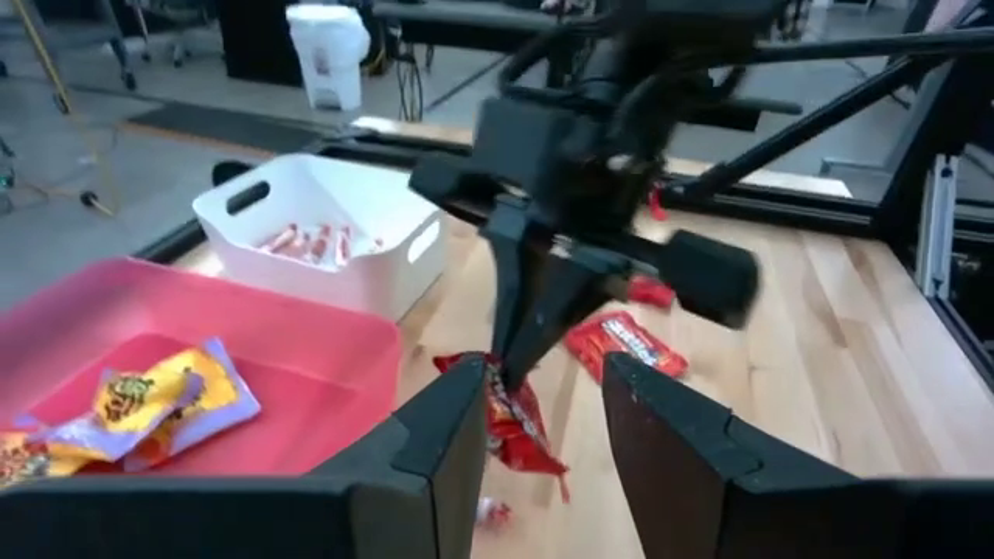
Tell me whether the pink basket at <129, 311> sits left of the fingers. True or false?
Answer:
true
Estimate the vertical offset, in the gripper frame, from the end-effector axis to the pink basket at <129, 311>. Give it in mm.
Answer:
The up/down move of the end effector in its own frame that lines it up with the pink basket at <129, 311> is 100 mm down.
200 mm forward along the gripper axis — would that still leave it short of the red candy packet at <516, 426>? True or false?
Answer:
false
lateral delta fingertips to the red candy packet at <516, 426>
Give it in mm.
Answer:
Roughly 4 mm left for the red candy packet at <516, 426>.
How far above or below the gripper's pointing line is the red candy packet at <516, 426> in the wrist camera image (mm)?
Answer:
I'd say 85 mm down.
